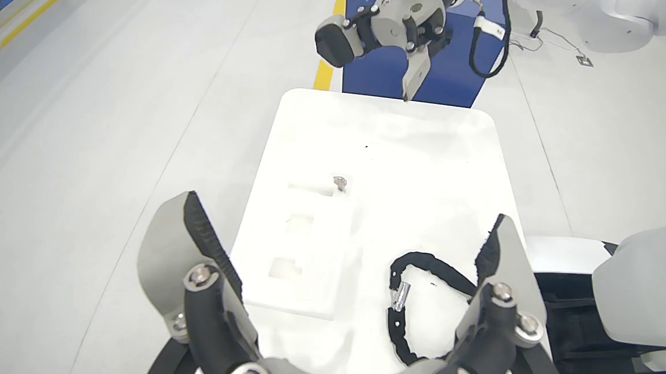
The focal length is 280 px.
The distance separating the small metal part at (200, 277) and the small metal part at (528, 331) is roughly 0.097 m.
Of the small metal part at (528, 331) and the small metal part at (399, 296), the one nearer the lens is the small metal part at (528, 331).
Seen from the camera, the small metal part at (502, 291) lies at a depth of 0.084 m.
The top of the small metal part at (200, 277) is 0.428 m above the table.
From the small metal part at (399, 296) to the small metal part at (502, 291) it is 0.414 m.
